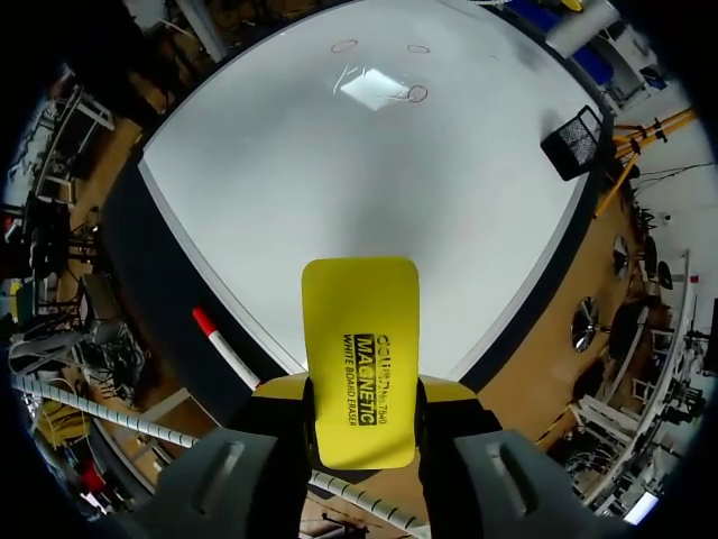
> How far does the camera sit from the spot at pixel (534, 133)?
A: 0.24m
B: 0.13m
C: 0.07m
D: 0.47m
A
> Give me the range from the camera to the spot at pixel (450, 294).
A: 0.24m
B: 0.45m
A
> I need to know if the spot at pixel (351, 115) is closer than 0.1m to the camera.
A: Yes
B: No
B
